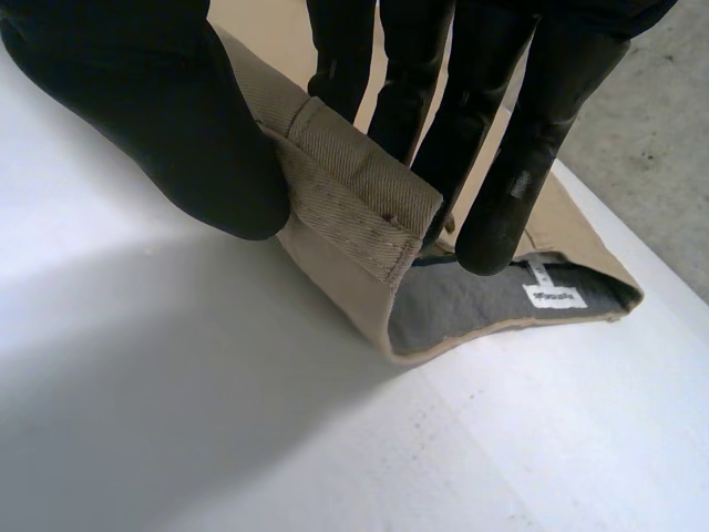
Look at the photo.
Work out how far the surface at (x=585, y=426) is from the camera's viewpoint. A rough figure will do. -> 0.27 m
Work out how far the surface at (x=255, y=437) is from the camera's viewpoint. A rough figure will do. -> 0.17 m
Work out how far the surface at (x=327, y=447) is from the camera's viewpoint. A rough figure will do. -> 0.18 m
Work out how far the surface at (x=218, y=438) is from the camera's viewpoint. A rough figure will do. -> 0.16 m
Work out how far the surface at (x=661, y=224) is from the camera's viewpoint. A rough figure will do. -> 0.57 m
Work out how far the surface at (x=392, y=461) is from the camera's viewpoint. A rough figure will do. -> 0.20 m
